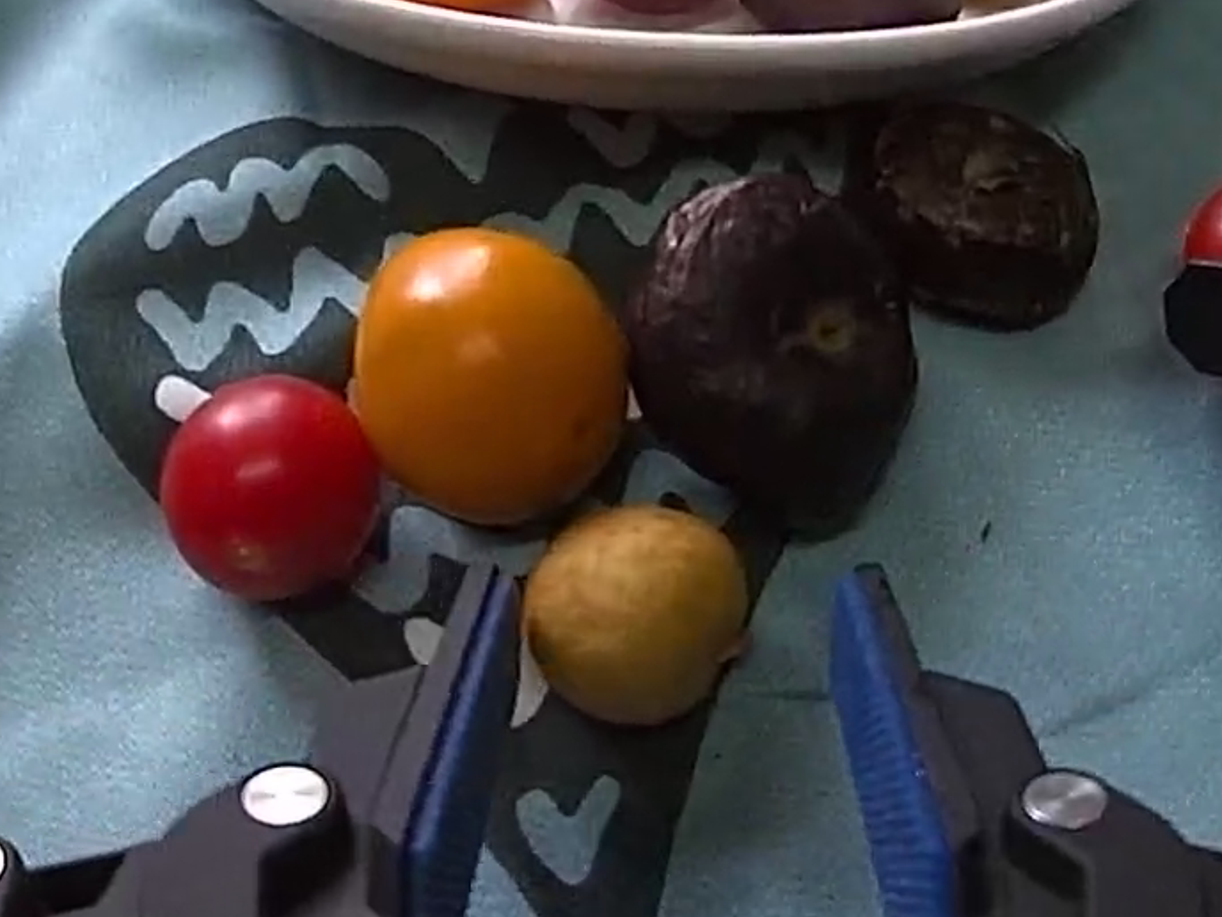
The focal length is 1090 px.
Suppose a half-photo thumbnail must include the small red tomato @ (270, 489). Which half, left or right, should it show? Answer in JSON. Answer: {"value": "left"}
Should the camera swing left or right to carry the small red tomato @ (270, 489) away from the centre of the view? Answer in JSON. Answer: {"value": "right"}
